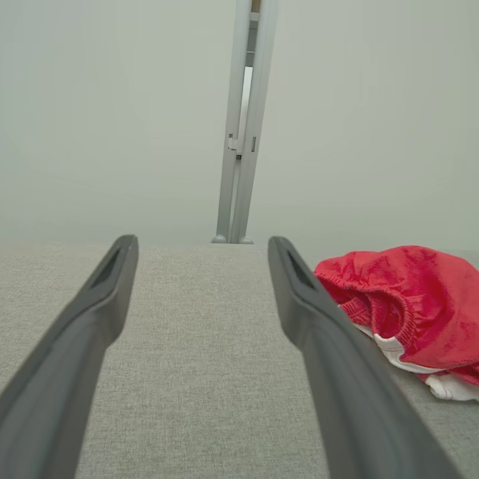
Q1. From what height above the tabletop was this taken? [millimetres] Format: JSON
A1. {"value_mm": 234}

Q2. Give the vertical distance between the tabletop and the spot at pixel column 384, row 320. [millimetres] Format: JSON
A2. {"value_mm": 33}

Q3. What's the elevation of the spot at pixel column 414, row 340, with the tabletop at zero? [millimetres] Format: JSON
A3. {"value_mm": 31}

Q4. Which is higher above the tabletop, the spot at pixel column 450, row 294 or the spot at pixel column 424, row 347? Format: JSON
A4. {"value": "spot at pixel column 450, row 294"}

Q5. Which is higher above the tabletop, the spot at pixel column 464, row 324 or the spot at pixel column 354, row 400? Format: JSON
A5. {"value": "spot at pixel column 354, row 400"}

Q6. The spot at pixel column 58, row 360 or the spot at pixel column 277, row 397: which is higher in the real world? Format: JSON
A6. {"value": "spot at pixel column 58, row 360"}

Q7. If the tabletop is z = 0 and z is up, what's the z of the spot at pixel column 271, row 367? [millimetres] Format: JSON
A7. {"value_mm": 0}

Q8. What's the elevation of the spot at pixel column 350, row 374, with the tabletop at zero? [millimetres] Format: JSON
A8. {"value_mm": 182}

